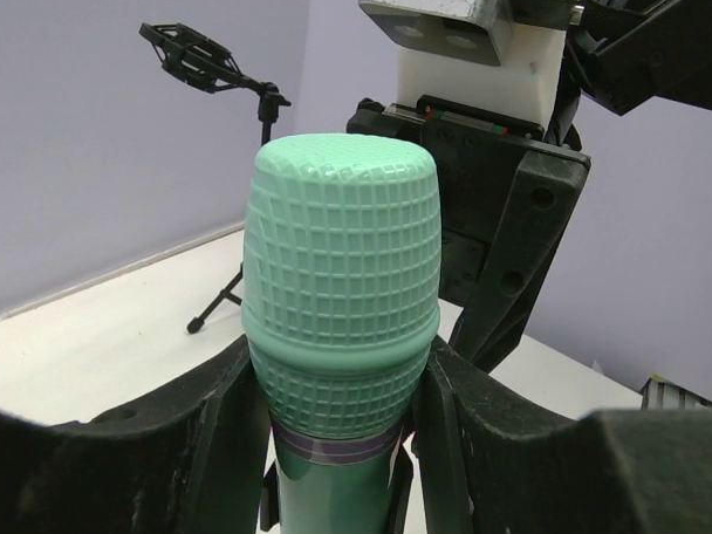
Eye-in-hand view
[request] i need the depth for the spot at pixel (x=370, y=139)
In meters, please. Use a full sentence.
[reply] In this image, the depth of the spot at pixel (x=370, y=139) is roughly 0.096m.
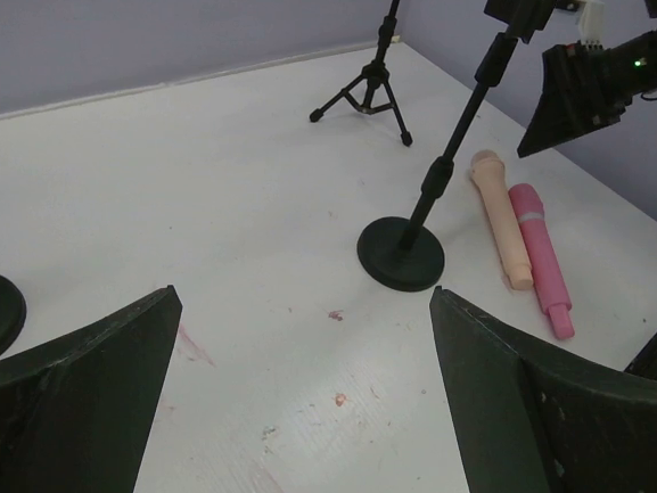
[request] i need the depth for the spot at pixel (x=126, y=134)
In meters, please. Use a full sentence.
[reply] In this image, the depth of the spot at pixel (x=126, y=134) is roughly 0.607m.
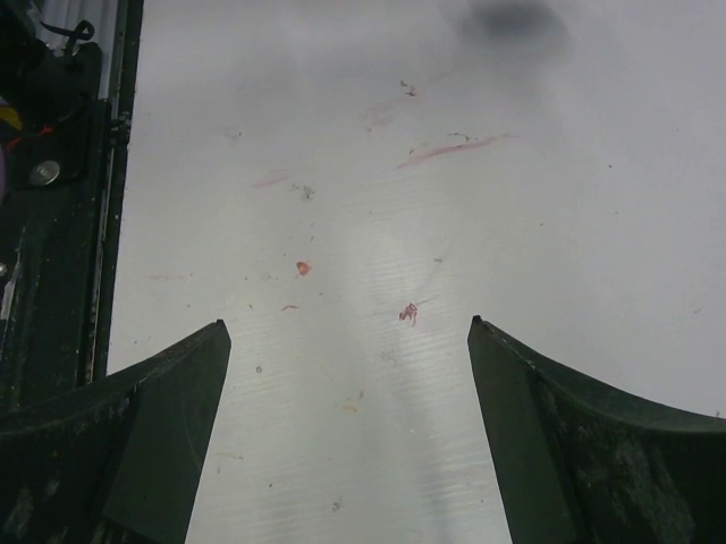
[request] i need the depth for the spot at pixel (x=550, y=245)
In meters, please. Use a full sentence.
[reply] In this image, the depth of the spot at pixel (x=550, y=245) is roughly 0.348m.
